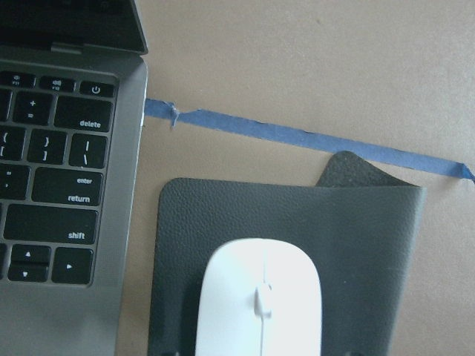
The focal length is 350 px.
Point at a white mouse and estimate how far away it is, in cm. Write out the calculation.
Position in the image: (261, 297)
Endpoints: (200, 297), (320, 297)
Size in the image = 320 - 200 = 120 px
Actual size ≈ 5.2 cm
Distance from the camera = focal length * actual size / size in the image = 350 * 5.2 / 120 = 15.2 cm
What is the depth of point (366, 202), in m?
0.194
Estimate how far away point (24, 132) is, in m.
0.169
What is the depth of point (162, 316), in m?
0.175
